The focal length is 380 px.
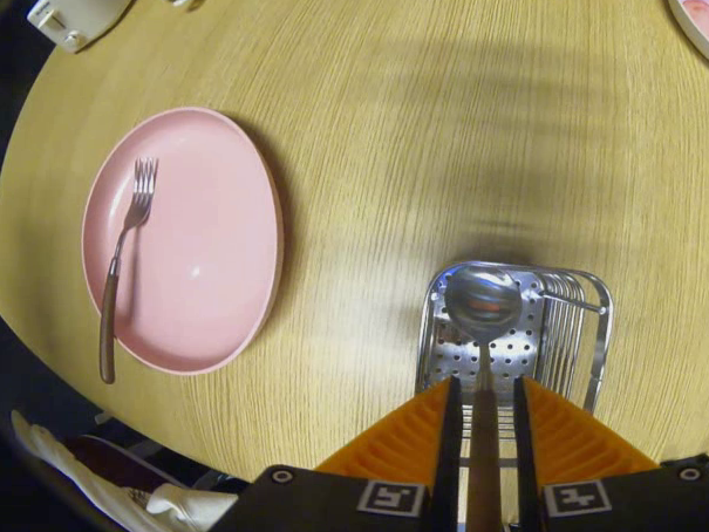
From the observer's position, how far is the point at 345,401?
0.26 metres

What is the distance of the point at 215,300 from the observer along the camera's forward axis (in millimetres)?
275

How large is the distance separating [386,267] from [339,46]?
0.20 metres

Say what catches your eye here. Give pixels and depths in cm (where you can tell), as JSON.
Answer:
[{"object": "round wooden table", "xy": [457, 99], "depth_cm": 23.9}, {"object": "spoon", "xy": [482, 302]}, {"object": "wire cutlery holder", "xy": [592, 343]}, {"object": "pink plate", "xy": [198, 250], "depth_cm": 27.9}, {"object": "fork", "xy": [109, 316]}]

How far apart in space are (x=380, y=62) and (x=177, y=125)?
172 millimetres

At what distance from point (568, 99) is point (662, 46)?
125 millimetres

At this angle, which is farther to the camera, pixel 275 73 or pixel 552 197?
pixel 275 73

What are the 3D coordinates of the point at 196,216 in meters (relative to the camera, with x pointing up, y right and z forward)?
(0.039, -0.126, 0.280)

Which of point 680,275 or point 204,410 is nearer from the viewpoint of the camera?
point 680,275

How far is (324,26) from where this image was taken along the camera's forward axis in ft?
0.87

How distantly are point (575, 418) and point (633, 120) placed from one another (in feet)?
0.82

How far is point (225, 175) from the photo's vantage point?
0.891 ft

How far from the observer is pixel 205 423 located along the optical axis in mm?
280

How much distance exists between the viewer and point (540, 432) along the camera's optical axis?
0.311ft

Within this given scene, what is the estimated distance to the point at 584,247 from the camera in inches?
8.54

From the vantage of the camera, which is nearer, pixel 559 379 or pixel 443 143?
pixel 559 379

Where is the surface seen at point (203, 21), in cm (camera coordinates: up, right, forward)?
(26.5, -18.7, 29.7)

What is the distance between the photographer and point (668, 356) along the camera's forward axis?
0.20m
